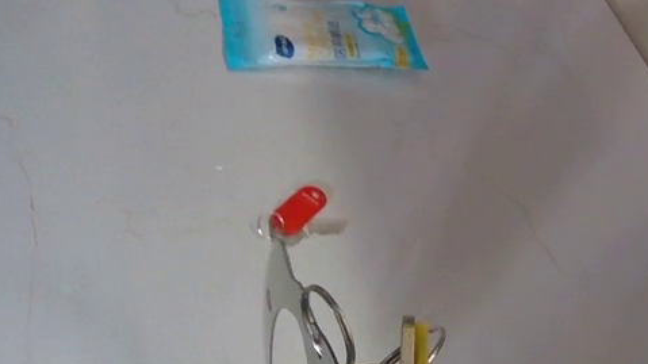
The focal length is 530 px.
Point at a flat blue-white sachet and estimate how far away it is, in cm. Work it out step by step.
Pixel: (324, 33)
Opposite edges: (224, 32), (413, 31)
Apparent span = √((413 - 224)² + (32 - 31)²) = 189 px
Real span ≈ 17.5 cm
Distance = focal length × real span / apparent span = 530 × 17.5 / 189 = 49.1 cm
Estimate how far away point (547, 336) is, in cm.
39.9
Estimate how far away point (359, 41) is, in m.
0.466
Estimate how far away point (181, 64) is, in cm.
40.7
